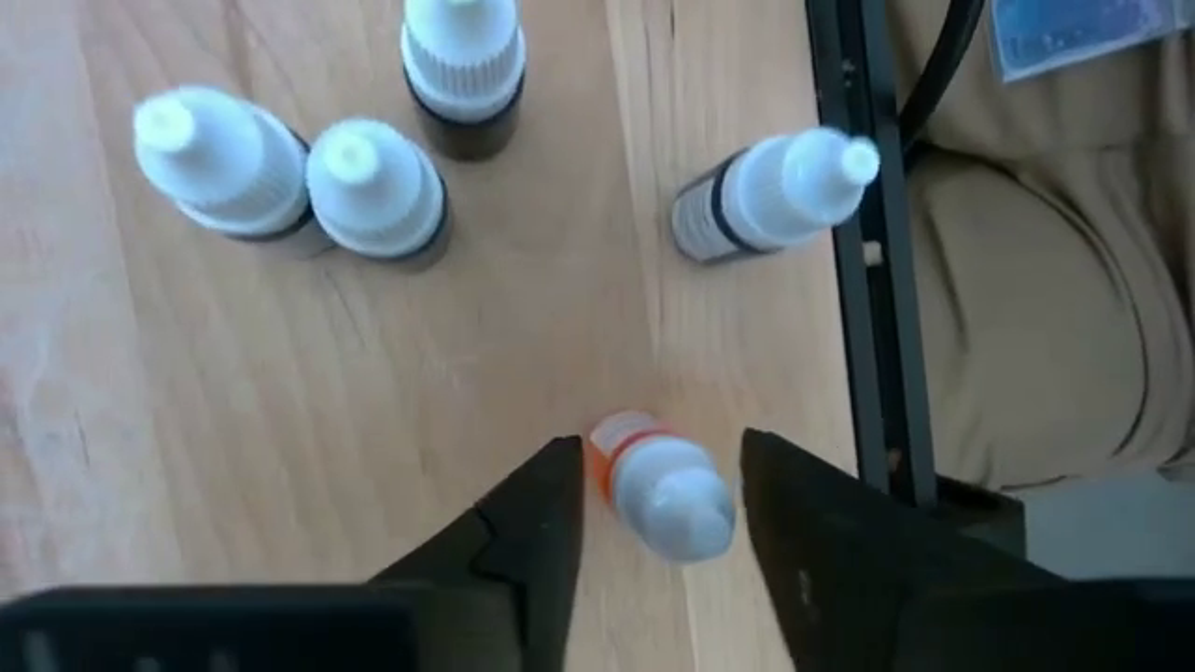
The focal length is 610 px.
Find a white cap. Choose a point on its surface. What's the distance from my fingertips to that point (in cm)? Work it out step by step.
Where the fingertips would meet: pixel (658, 447), depth: about 11.0 cm
White cap: pixel (221, 155), depth: about 7.2 cm
Forward = object depth - fingertip depth = 7.2 - 11.0 = -3.8 cm
Right of the fingertips: about -5.6 cm
Down from the fingertips: about -4.2 cm
Distance = sqrt(forward^2 + right^2 + down^2) = sqrt((-3.8)^2 + (-5.6)^2 + (-4.2)^2) = 8.0 cm
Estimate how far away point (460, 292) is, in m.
0.123
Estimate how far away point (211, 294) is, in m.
0.114
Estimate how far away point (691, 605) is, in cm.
13.6
